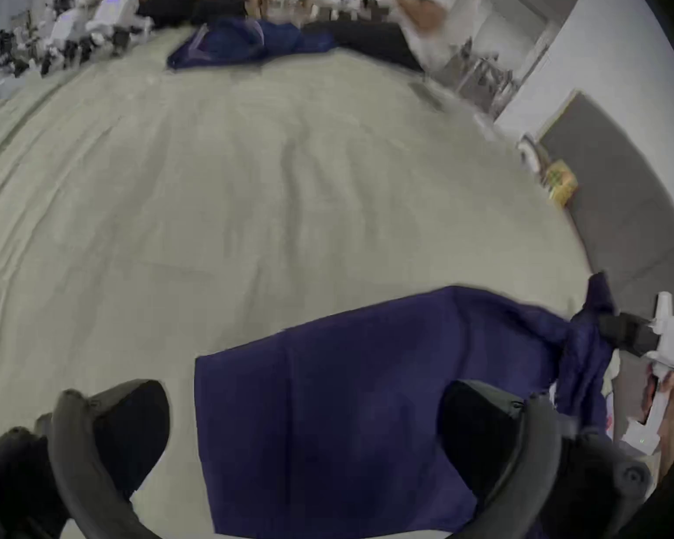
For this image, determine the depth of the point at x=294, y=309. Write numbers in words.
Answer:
One hundred sixty-four millimetres.
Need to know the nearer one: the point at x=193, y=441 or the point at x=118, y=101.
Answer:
The point at x=193, y=441.
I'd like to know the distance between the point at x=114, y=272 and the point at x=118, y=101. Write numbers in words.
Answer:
Two hundred seventy-seven millimetres.
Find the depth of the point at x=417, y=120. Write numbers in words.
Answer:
Four hundred three millimetres.
